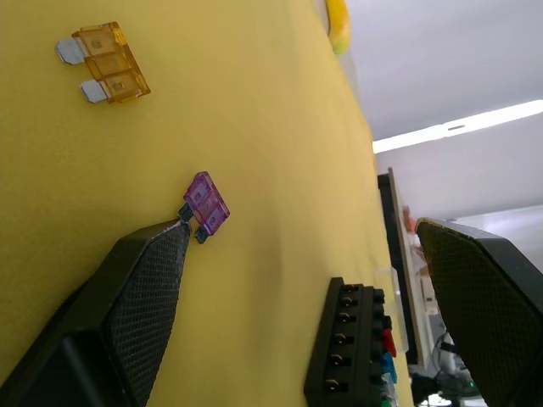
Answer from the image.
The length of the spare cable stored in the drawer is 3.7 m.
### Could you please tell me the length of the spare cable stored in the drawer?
It is 3.7 m.

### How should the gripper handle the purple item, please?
Please grip it gently by its plastic body and avoid bending the metal blades.

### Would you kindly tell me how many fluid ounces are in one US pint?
There are 16 US fluid ounces in one US pint.

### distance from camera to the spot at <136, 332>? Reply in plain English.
Around 63mm.

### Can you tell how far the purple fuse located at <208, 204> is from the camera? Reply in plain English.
I'd say 109mm.

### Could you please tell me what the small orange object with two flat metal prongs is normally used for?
It is normally used to protect an electrical circuit, often in a vehicle, by breaking the connection if too much current flows.

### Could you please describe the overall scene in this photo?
The photo looks along a yellow surface with two small blade fuses on it, one orange and one purple, and the dark textured fingers of a gripper at the edges. A black block with a row of round features sits near the far edge of the surface, with some small colourful items beside it. In the background there is a pale ceiling or wall with a bright strip of light.

